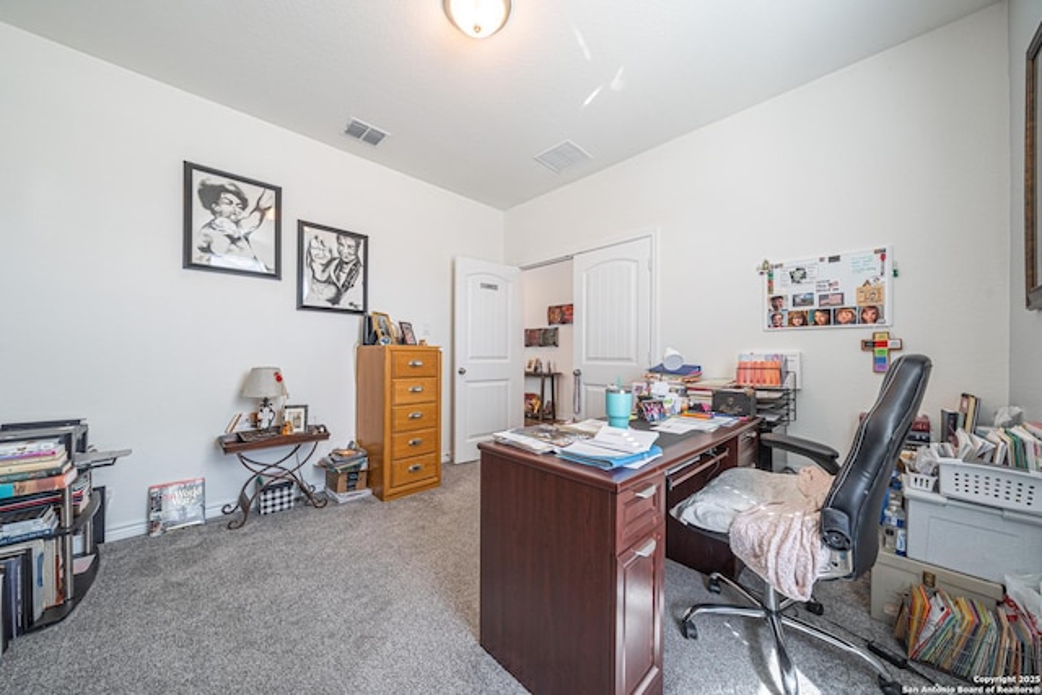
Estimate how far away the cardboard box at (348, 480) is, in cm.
275.0
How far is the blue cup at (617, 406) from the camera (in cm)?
151.9
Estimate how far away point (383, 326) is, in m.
3.127
